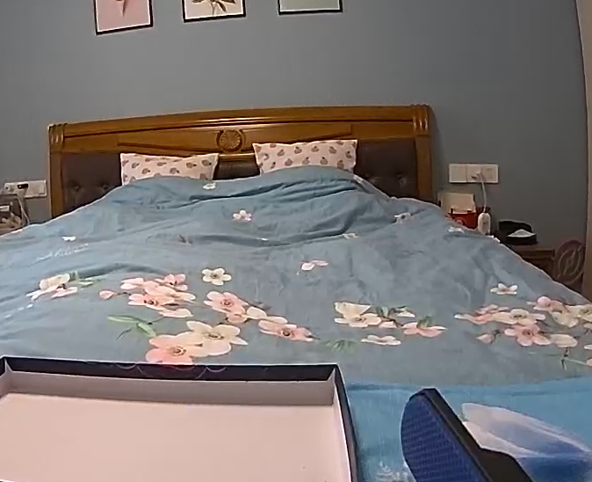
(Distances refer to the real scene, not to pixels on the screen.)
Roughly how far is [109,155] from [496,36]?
6.383 feet

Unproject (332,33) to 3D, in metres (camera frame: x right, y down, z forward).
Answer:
(0.198, -0.946, 2.371)

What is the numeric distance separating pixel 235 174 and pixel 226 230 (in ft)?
2.56

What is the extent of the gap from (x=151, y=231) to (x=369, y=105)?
1.32 metres

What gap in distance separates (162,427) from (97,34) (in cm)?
246.4

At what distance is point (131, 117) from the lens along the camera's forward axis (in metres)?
2.45

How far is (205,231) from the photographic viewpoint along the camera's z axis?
61.18 inches

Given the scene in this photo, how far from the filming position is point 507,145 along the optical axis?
2.44 metres

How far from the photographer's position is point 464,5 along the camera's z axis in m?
2.33

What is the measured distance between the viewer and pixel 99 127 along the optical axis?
7.881 feet

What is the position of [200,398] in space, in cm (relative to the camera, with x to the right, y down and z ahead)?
(-7.6, 13.1, 42.8)

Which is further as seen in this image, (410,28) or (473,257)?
(410,28)

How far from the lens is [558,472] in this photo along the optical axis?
30.7cm

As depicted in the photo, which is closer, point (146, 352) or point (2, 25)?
point (146, 352)

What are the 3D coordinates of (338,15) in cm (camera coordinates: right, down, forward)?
(23.2, -103.4, 235.4)

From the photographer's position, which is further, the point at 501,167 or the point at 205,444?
the point at 501,167

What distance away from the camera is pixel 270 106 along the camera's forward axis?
2.43 meters

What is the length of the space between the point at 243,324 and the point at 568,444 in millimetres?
538

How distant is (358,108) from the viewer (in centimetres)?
235.9

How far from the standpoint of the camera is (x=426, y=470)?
10.3cm

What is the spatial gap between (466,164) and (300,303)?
1.72m

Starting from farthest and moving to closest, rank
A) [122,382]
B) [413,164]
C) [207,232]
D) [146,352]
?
[413,164], [207,232], [146,352], [122,382]

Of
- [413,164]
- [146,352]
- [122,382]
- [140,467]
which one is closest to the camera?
[140,467]
